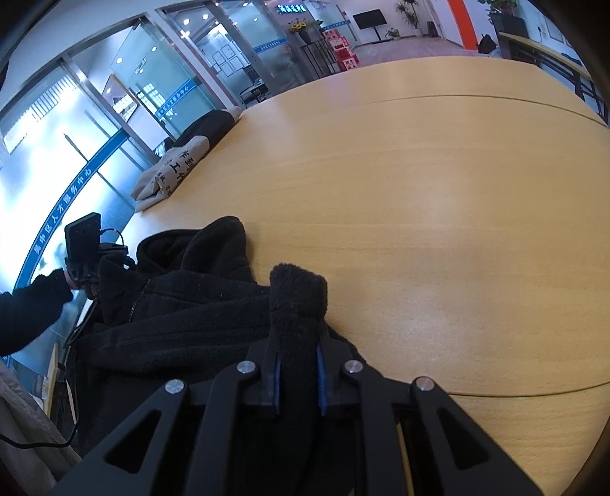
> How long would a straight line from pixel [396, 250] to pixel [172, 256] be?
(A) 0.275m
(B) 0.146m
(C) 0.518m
A
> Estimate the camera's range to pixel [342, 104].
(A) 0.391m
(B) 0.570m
A
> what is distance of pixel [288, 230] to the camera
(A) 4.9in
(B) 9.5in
B
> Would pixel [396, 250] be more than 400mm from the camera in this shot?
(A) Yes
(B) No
B
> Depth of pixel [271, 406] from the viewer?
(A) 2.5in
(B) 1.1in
A
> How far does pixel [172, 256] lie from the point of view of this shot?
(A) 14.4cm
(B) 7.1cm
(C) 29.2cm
C
